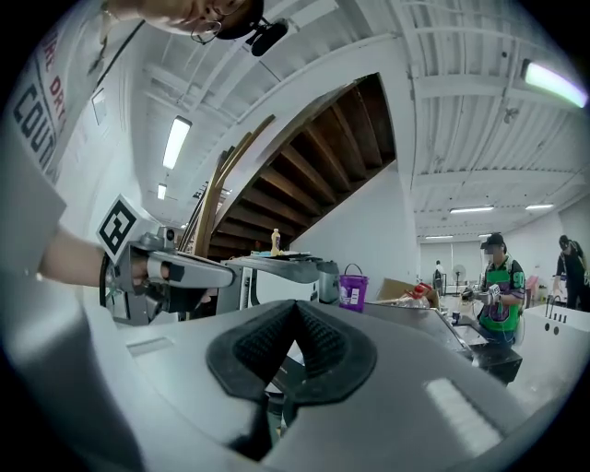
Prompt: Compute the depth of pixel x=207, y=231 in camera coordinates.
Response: 1.417 meters or so.

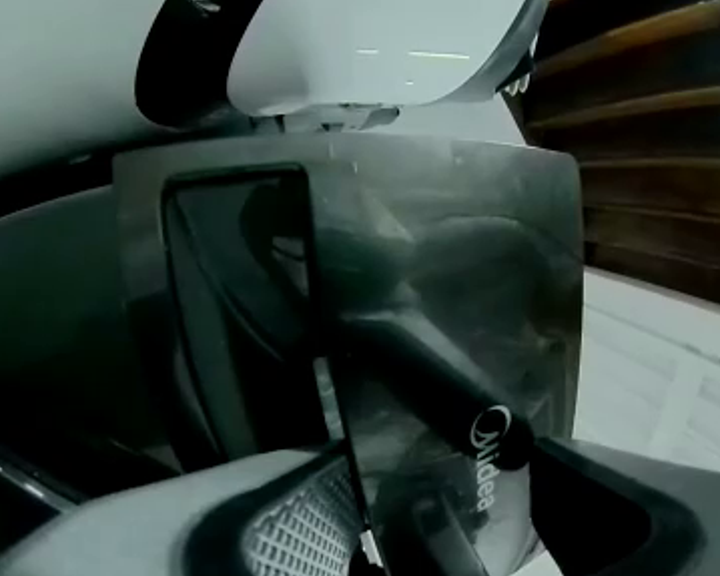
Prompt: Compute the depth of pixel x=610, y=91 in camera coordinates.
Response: 0.845 meters or so.

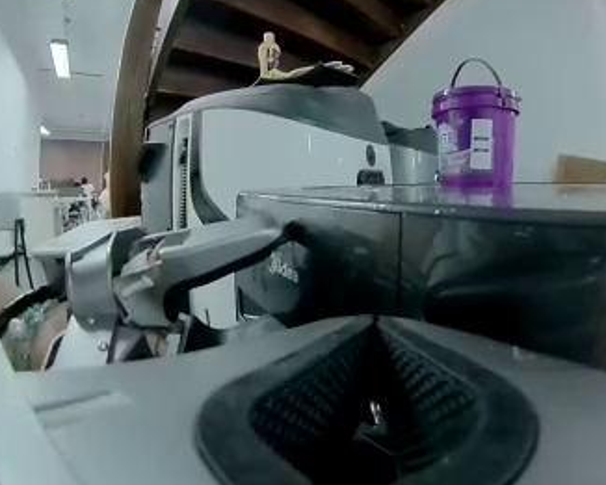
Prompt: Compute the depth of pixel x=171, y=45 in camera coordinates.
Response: 1.064 meters or so.

